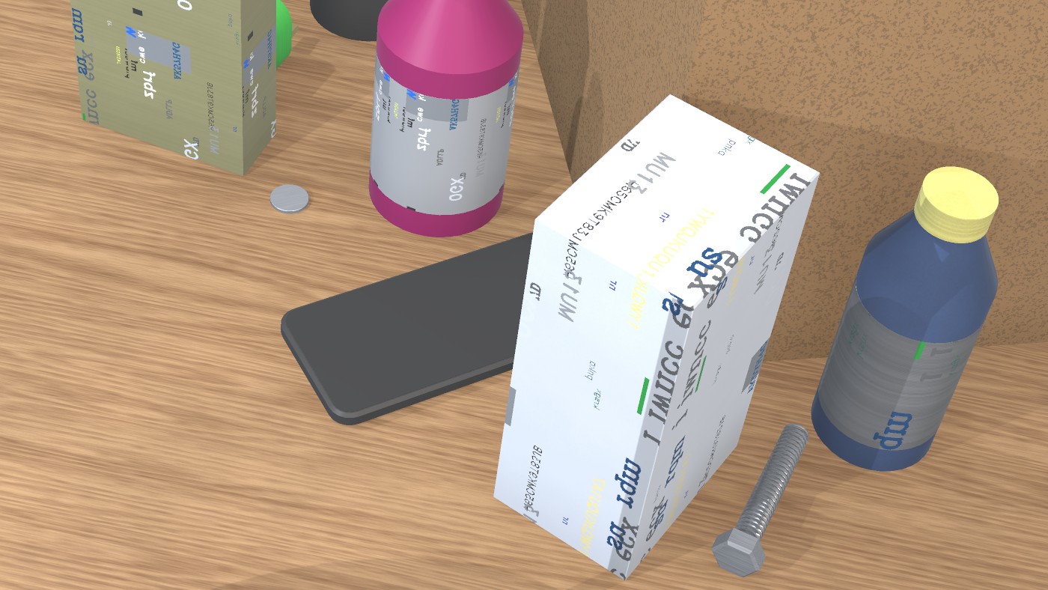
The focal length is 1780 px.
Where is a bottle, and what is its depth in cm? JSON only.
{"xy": [909, 326], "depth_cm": 71.6}
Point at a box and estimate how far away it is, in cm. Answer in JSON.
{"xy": [646, 329], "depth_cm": 62.9}
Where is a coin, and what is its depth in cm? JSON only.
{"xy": [289, 198], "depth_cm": 85.7}
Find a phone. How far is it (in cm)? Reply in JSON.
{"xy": [412, 332], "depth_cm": 79.8}
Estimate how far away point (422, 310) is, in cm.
80.8
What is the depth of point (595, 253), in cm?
62.2
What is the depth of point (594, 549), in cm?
72.7
